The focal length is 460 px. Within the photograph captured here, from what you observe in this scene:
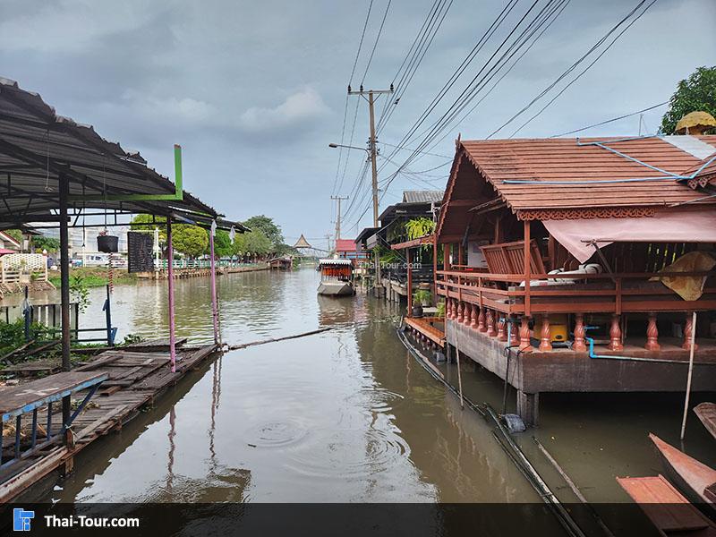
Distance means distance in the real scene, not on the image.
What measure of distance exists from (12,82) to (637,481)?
6313 millimetres

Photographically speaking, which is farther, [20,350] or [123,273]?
[123,273]

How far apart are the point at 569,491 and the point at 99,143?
20.3ft

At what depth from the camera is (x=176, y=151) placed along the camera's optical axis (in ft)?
23.2

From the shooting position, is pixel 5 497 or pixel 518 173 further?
pixel 518 173

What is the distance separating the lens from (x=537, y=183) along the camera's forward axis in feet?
21.9

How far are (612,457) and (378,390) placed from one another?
4.56m

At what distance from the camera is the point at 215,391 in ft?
30.1

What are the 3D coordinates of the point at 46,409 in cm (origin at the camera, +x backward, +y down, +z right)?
(-657, 200, -443)

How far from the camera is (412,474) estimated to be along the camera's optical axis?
18.0 feet

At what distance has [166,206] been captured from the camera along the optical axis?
347 inches

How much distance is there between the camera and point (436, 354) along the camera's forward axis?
11.3 metres

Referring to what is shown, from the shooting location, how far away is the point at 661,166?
7297 millimetres

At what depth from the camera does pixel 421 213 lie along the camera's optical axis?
75.4 ft

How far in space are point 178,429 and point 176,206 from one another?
432cm

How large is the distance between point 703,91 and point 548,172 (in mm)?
13315

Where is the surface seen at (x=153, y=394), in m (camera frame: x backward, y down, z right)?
(-7.79, 2.12, -3.45)

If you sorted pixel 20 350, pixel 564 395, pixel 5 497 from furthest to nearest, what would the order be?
pixel 20 350 > pixel 564 395 > pixel 5 497

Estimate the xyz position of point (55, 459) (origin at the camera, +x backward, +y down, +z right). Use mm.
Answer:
(-4895, 2024, -3200)

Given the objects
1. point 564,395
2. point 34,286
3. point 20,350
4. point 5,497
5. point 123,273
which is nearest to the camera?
point 5,497

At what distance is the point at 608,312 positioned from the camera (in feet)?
21.6

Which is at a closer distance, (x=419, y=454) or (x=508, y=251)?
(x=419, y=454)

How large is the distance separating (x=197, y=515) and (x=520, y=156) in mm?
6763
